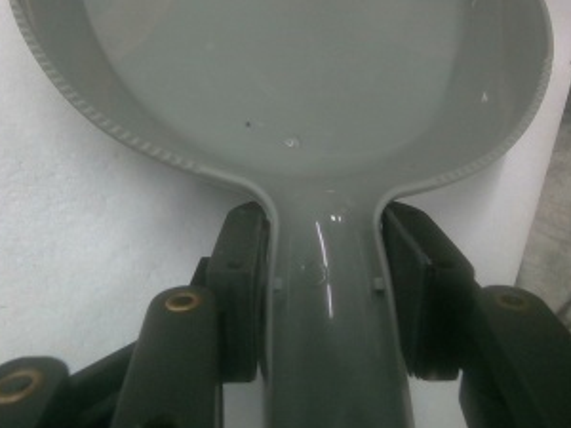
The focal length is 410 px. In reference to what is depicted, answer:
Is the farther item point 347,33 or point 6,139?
point 347,33

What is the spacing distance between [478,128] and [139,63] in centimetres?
11.2

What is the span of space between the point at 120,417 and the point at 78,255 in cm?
8.3

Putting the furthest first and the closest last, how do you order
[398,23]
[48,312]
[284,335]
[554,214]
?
[554,214] → [398,23] → [48,312] → [284,335]

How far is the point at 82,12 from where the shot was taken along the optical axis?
13.2 centimetres

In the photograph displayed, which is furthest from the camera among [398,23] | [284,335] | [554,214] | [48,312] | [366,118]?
[554,214]

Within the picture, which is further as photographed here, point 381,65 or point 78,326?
point 381,65

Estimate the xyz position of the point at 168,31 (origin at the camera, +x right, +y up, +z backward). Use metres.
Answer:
(-0.042, 0.066, -0.147)

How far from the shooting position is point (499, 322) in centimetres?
6.3

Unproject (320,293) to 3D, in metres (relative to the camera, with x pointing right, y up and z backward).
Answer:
(0.007, -0.016, -0.083)

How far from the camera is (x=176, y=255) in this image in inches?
4.89

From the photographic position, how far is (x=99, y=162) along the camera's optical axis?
5.13 inches

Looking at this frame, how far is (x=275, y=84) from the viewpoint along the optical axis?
0.146 metres

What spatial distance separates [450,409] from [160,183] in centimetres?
10.6

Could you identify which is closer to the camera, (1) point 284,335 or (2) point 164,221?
(1) point 284,335

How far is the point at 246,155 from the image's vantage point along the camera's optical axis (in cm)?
12.8

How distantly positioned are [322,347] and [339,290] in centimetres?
1.2

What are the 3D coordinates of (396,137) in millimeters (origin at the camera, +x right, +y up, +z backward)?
(39, 27, -144)

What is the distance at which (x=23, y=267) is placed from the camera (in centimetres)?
11.6

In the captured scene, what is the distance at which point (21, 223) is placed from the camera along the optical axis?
120 millimetres

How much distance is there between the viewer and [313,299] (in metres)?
0.083

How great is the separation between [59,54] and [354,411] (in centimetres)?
10.4
